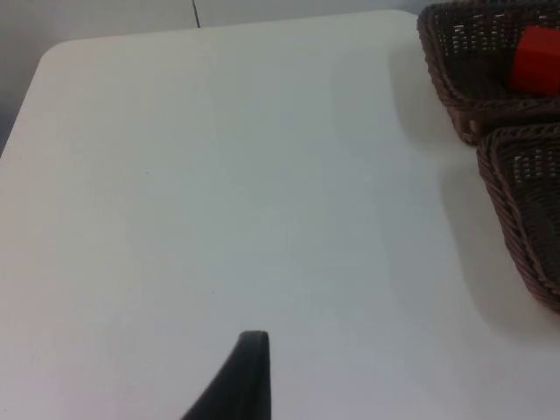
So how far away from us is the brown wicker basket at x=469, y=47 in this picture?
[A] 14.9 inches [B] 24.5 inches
B
